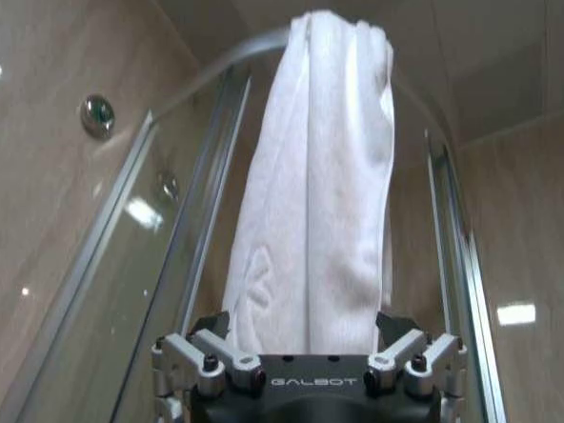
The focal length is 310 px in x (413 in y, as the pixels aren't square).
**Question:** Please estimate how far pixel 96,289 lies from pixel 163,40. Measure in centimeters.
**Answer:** approximately 75.8 centimeters

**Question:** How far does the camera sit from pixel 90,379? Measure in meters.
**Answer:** approximately 0.748 meters

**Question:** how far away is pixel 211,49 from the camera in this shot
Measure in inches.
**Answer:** approximately 50.0 inches

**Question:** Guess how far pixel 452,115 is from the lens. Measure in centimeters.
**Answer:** approximately 122.3 centimeters

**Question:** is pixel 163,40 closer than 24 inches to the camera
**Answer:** nope

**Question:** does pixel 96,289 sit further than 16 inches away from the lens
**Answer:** yep

